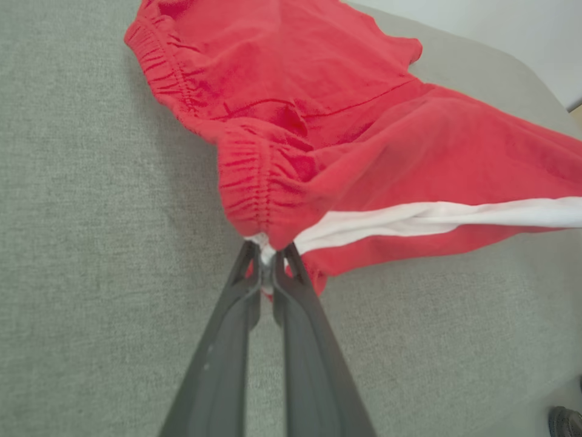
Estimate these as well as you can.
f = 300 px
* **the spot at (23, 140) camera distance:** 13.1 centimetres
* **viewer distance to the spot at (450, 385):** 18.4 centimetres
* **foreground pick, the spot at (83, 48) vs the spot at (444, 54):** the spot at (83, 48)
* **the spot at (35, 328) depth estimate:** 10.6 centimetres
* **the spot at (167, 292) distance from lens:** 13.2 centimetres
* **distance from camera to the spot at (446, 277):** 21.2 centimetres
